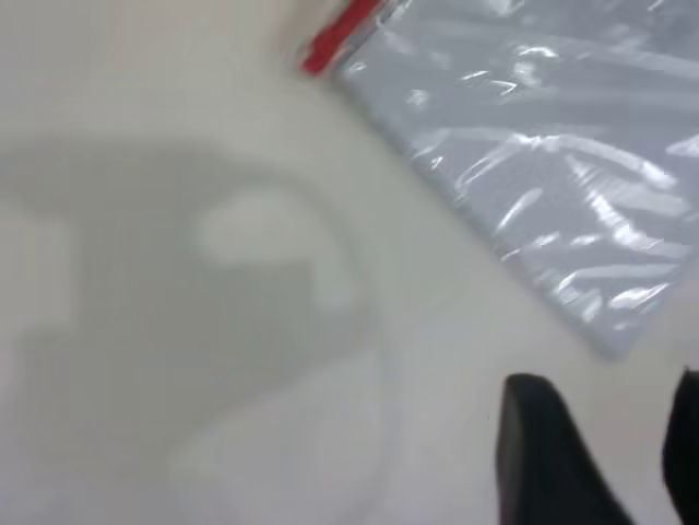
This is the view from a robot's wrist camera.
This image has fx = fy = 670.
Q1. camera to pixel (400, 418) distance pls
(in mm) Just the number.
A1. 341

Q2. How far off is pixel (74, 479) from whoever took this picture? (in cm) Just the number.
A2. 29.9

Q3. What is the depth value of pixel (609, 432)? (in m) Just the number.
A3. 0.378

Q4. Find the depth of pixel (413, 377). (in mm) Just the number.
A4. 341

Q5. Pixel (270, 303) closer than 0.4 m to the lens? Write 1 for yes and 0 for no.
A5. 1

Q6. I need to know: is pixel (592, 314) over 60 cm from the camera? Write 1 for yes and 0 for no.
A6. 0

